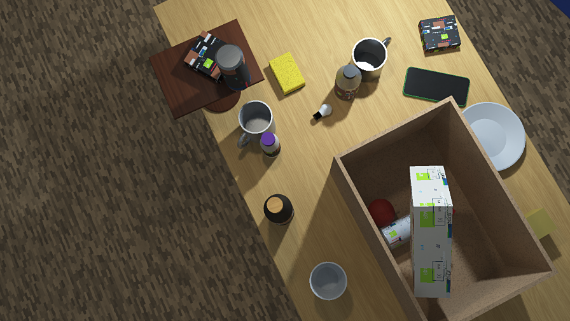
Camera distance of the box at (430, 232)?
The depth is 0.855 m.

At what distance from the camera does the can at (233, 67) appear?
I'd estimate 0.906 m.

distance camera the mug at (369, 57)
Somewhere near 1.206 m.

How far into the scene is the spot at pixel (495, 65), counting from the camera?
It's about 1.946 m away.

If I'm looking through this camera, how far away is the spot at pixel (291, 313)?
I'd say 1.825 m.

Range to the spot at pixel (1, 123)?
Roughly 2.006 m.

